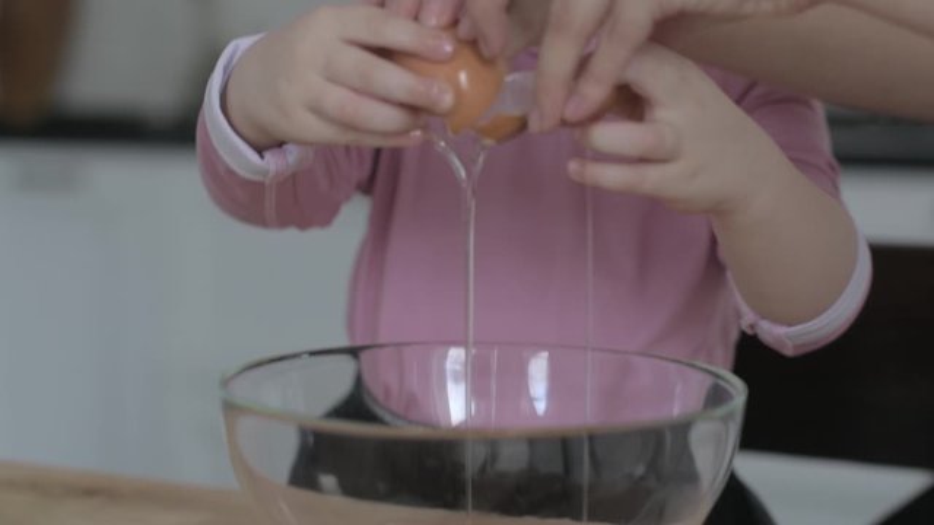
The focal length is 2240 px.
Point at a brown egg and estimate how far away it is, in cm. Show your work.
Position in the image: (463, 82)
Edges: (396, 54), (492, 102)
Apparent span = sqrt((492 - 396)^2 + (102 - 54)^2) = 107 px
Real span ≈ 5.1 cm
Depth = focal length * real span / apparent span = 2240 * 5.1 / 107 = 106.8 cm
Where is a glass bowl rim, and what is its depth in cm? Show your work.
Position in the image: (473, 433)
Edges: (224, 398), (745, 398)
Apparent span = 745 - 224 = 521 px
Real span ≈ 21.2 cm
Depth = focal length * real span / apparent span = 2240 * 21.2 / 521 = 91.1 cm
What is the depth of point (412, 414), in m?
1.124
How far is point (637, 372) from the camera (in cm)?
106.5
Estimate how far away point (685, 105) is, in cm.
109.1
